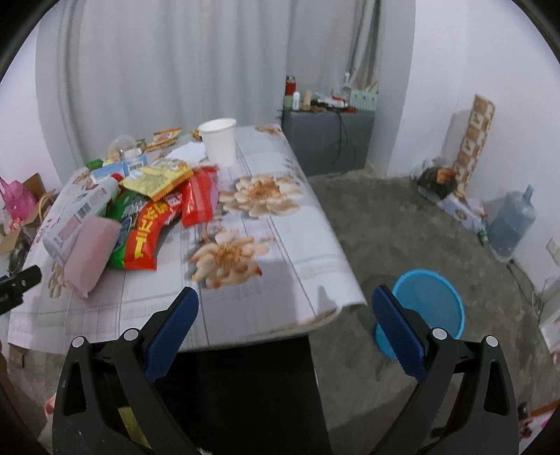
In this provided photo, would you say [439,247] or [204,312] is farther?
[439,247]

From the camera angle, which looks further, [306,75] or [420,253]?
[306,75]

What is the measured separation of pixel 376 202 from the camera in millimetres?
1144

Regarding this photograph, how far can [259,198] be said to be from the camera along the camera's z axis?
1.017ft

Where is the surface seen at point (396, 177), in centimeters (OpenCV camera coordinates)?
(78.3, -38.3, 138.0)

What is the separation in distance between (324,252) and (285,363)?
0.13 metres

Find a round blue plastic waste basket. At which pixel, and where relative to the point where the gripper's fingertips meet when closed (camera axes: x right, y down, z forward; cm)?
(426,308), offset (46.9, 22.1, 45.4)

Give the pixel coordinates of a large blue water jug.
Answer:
(512,224)

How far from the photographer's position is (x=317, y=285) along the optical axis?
0.21 m

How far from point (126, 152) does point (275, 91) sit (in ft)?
2.83

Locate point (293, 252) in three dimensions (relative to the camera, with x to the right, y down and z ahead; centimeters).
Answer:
(0.7, 2.3, 23.8)

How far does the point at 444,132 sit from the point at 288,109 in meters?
1.22

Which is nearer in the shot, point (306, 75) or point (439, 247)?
point (439, 247)

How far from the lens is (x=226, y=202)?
0.31 m

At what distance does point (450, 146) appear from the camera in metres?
1.23

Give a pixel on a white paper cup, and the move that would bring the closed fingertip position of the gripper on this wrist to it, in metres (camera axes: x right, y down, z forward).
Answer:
(220, 139), offset (-0.116, -0.196, 0.213)

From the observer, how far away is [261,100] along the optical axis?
3.347 ft

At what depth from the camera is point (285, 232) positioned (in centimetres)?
26.0

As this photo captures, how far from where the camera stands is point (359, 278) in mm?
792

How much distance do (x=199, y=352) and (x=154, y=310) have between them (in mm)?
68
